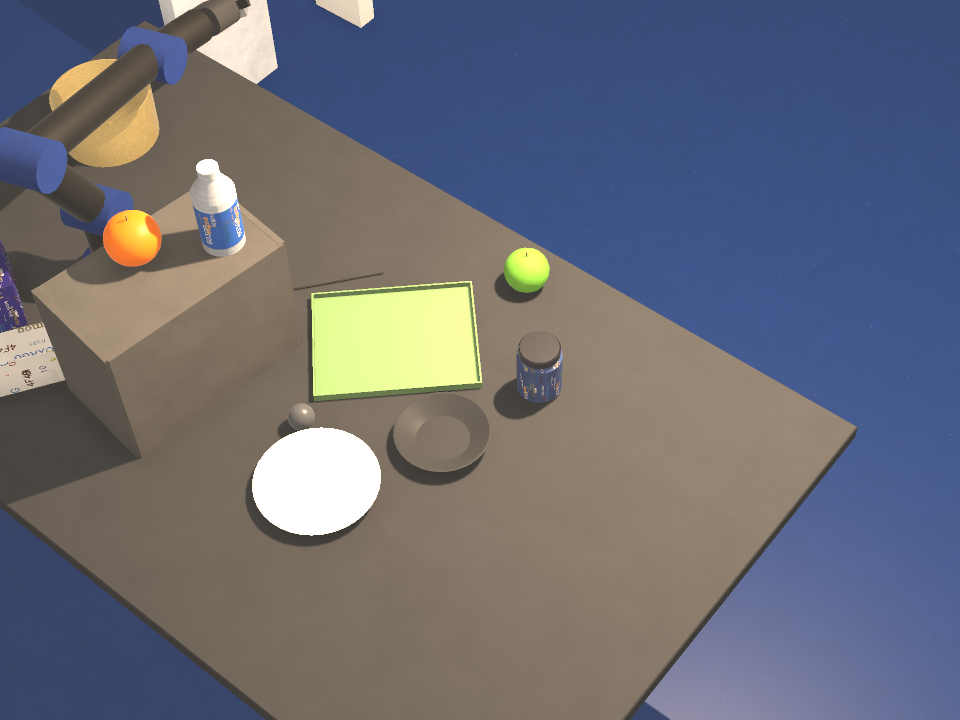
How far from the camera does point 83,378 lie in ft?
7.306

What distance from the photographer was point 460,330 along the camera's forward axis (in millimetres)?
2389

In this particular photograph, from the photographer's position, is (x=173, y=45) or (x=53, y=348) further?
(x=173, y=45)

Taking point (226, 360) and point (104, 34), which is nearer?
point (226, 360)

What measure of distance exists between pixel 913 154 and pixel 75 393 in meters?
2.303

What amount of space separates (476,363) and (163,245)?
49.8cm

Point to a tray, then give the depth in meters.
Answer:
[394,341], 2.379 meters

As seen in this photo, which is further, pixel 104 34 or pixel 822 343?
pixel 104 34

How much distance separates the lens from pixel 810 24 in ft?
13.498

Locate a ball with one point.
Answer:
[301, 416]

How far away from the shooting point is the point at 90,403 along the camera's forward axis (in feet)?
7.501

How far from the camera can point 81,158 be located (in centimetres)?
263.1

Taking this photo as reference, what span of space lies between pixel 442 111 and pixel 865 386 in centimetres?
129.6

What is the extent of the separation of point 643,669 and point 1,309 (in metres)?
1.121

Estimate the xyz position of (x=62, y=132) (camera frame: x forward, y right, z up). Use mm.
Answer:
(2187, -591, 322)

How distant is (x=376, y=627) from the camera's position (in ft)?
6.819

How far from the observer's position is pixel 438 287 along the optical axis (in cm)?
244.0

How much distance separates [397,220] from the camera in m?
2.540

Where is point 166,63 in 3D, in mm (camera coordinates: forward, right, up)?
(2425, -492, 465)
